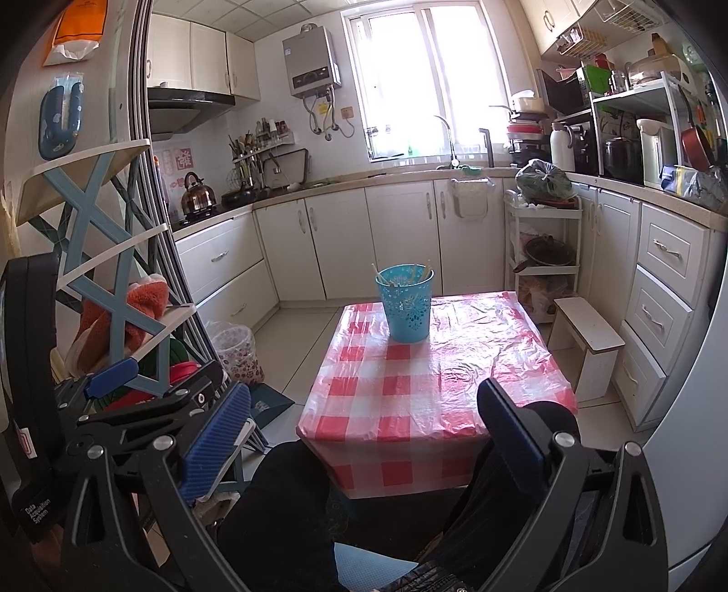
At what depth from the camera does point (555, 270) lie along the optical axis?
1106mm

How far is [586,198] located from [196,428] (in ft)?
4.725

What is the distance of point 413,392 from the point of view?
51.6 centimetres

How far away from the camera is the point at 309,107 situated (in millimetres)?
1682

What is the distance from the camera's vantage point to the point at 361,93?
160.0 centimetres

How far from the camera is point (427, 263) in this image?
1.536 meters

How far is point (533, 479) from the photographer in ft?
0.216

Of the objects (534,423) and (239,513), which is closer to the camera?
(534,423)

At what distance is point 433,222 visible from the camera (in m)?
1.414

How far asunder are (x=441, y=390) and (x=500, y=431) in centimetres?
43.7

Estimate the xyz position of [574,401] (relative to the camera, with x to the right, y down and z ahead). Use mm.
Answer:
(375, 173, 372)

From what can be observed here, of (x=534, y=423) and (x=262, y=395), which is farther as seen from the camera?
(x=262, y=395)

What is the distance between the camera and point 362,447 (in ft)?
1.419

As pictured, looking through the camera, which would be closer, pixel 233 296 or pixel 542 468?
pixel 542 468

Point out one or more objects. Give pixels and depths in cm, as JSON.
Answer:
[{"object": "red-and-white checked cloth", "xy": [436, 378], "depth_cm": 54.0}, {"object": "blue perforated holder", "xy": [404, 302], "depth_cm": 61.1}, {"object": "small white stool", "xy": [589, 345], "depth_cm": 71.2}]

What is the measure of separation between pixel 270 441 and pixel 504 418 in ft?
3.491

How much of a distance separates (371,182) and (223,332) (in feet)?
3.546

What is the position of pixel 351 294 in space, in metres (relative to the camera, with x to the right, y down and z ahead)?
(-0.080, -0.063, 1.764)
